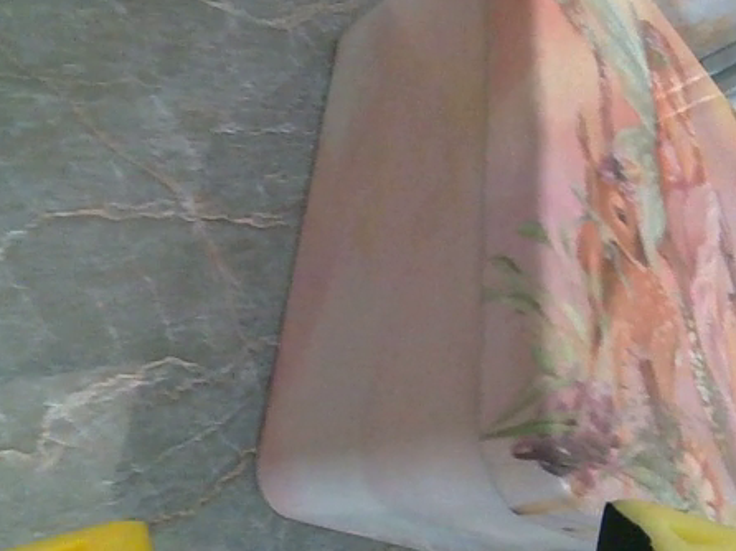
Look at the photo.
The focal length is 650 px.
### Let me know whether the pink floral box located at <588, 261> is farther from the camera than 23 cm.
Nope

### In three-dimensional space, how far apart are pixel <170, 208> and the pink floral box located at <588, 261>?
It comes to 10.4 cm.

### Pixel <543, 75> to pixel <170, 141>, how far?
9.7 cm

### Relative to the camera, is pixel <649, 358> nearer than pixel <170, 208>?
Yep

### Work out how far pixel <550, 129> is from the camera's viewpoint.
The camera is 13.5 cm from pixel <550, 129>.

